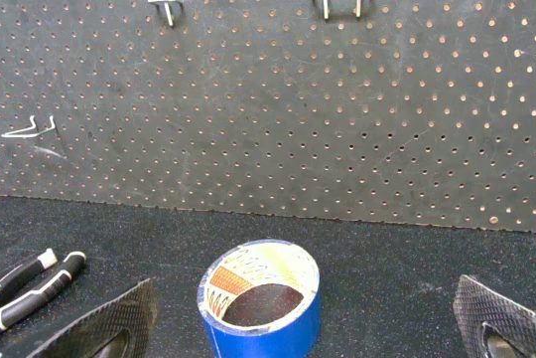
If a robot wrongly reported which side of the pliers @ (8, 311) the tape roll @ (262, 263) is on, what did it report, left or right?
Left.
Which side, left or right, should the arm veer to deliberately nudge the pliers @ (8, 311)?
Left.
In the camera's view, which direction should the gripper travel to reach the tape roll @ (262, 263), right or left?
Left.
